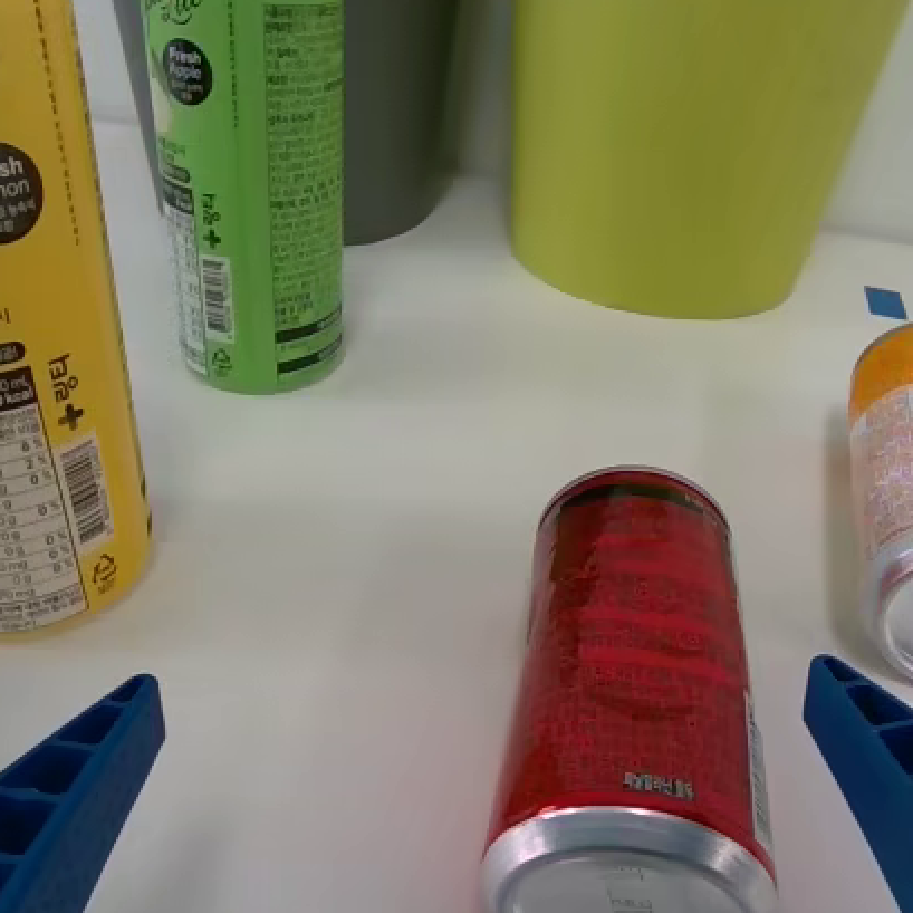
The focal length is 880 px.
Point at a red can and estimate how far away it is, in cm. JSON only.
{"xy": [632, 800], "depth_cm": 14.3}
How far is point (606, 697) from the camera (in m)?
0.163
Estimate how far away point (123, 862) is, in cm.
18.0
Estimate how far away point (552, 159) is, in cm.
41.0
